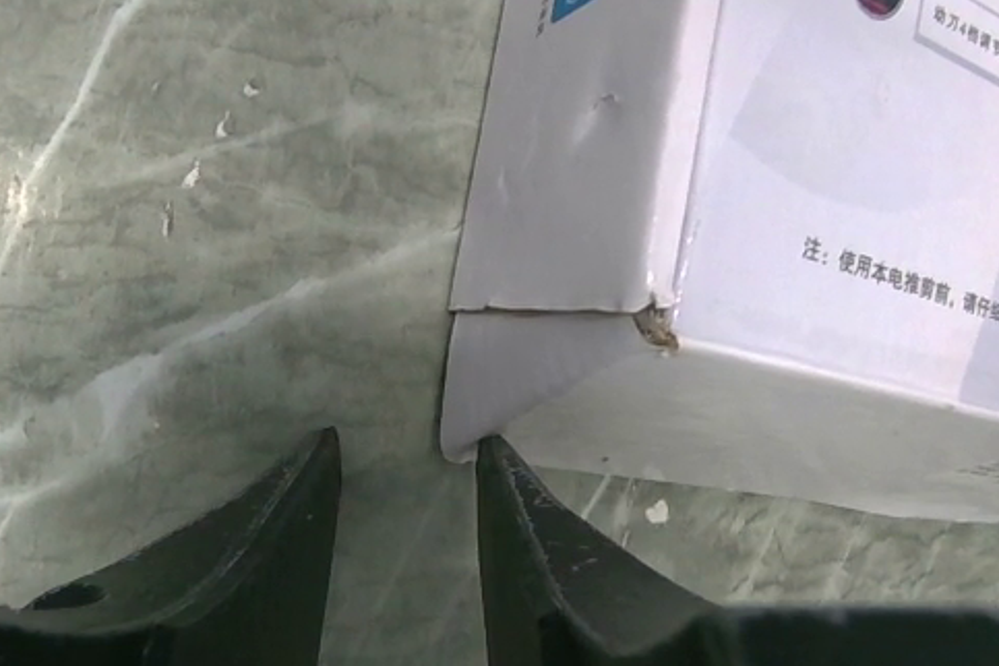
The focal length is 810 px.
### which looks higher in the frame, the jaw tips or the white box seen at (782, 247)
the white box seen at (782, 247)

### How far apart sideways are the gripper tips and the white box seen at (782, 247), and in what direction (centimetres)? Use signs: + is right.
+5.6

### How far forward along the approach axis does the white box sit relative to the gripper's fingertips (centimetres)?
0.6

